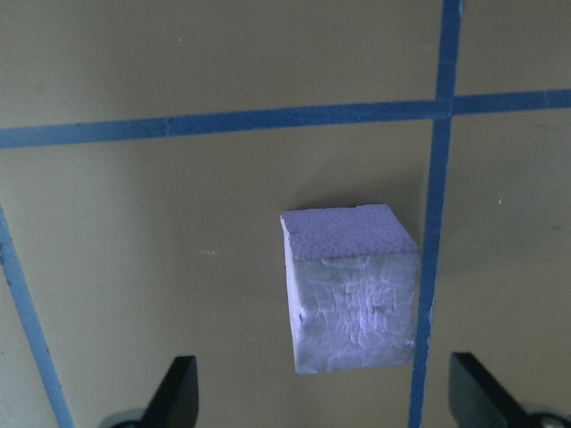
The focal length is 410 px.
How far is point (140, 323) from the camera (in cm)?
25.1
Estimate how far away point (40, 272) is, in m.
0.234
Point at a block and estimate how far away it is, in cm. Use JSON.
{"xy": [351, 258], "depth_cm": 17.8}
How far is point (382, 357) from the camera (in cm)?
19.7
